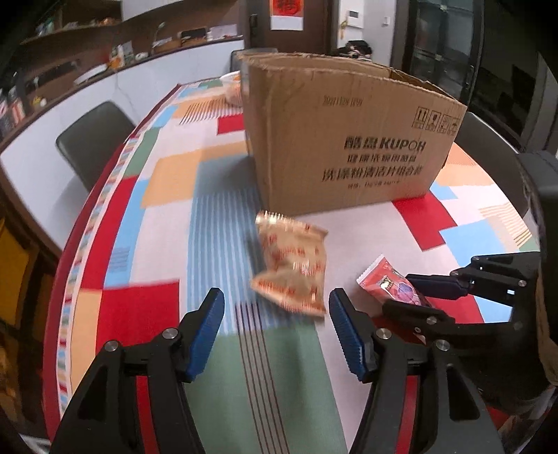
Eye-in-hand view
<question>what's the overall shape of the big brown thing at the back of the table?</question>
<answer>rectangular, box-like</answer>
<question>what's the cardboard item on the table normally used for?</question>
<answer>packing and storing things</answer>
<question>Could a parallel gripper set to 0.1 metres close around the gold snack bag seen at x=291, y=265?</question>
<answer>Yes.</answer>
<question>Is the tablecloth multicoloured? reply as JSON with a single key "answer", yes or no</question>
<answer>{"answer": "yes"}</answer>
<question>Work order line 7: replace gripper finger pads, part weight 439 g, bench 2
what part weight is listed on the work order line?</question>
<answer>The listed part weight is 439 g.</answer>
